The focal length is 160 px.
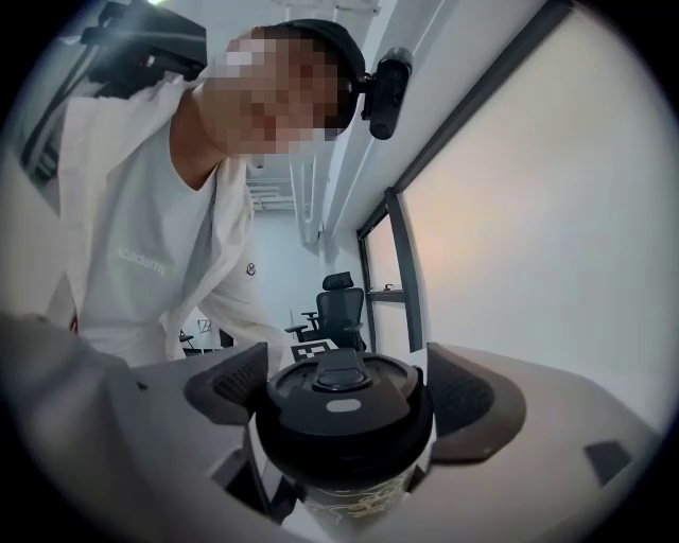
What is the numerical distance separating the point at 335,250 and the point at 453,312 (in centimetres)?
185.0

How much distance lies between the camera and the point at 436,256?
94.9 centimetres

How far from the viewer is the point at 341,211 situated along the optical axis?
2018mm

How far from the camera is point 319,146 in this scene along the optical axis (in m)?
1.01

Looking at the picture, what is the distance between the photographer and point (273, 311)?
9.681 ft

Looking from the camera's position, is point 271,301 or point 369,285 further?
point 271,301

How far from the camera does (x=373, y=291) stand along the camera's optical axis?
192.3cm

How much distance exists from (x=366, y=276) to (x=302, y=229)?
125.0 centimetres

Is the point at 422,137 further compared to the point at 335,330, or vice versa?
the point at 335,330

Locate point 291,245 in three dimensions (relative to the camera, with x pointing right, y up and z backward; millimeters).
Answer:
(-994, 438, -3165)

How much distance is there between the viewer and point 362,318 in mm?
2053

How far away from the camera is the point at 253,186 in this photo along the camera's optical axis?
8.580ft

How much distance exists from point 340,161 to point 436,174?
778mm

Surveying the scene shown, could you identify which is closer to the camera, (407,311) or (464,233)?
(464,233)

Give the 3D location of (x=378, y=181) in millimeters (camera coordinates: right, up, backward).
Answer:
(306, 685, -1183)

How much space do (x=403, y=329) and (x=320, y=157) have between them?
160.8 centimetres

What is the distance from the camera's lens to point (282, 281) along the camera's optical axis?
3051 millimetres

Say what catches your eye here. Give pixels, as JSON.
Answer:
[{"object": "black head covering", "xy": [337, 41]}]
